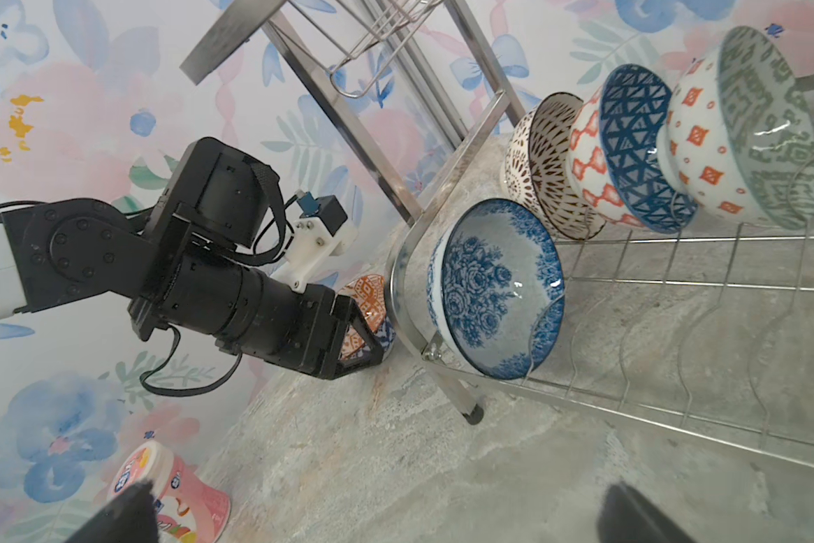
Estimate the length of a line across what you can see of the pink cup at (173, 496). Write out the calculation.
Actual size ≈ 12.1 cm
Opposite edges: (125, 461), (222, 531)
Size in the image = √((222 − 125)² + (531 − 461)²) = 120 px
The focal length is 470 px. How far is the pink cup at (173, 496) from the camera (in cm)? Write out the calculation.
Distance = focal length × actual size ÷ size in the image = 470 × 12.1 ÷ 120 = 47.4 cm
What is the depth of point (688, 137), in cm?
27.0
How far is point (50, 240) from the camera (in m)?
0.270
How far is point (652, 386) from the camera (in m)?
0.323
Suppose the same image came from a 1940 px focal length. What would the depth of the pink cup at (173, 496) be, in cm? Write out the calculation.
Distance = focal length × actual size ÷ size in the image = 1940 × 12.1 ÷ 120 = 195.6 cm
